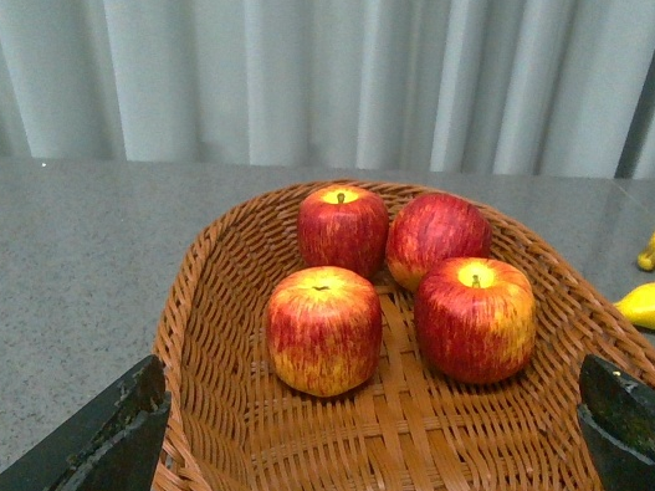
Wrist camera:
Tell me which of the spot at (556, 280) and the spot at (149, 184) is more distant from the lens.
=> The spot at (149, 184)
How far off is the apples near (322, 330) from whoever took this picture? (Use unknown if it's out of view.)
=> 249 mm
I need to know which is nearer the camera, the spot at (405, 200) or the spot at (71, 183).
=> The spot at (405, 200)
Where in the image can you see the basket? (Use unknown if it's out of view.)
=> (394, 476)
